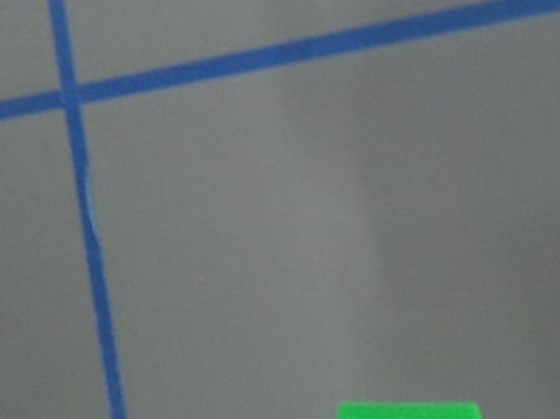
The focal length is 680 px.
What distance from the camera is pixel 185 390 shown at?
348mm

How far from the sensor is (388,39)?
0.970 ft

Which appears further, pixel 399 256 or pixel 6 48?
pixel 6 48

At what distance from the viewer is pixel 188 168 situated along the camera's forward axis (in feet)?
1.107

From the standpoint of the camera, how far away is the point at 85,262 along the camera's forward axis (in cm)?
36.4

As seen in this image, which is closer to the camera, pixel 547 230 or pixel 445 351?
pixel 547 230

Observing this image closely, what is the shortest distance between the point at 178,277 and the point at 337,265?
0.270 feet

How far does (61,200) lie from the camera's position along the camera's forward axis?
0.366 meters

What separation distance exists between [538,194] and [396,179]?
61mm

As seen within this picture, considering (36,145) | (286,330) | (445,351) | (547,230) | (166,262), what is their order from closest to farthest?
(547,230), (445,351), (286,330), (166,262), (36,145)

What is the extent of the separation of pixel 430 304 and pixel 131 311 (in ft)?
0.501

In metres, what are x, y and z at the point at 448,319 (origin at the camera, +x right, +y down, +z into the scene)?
(0.074, 0.048, 0.296)

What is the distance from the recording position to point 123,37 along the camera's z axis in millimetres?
345

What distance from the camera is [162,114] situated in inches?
13.40

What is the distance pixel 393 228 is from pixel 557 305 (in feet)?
0.253

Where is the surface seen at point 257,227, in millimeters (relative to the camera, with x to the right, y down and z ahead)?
(-11, 8, 326)

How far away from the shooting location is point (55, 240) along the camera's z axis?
0.370 m

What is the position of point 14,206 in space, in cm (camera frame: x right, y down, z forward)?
(-13.9, -0.2, 37.8)

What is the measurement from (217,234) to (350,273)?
68mm

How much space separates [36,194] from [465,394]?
23.9cm

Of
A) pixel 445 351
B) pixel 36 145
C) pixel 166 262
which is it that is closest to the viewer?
pixel 445 351

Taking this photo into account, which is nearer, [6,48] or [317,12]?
[317,12]

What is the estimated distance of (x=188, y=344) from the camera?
34.5 cm
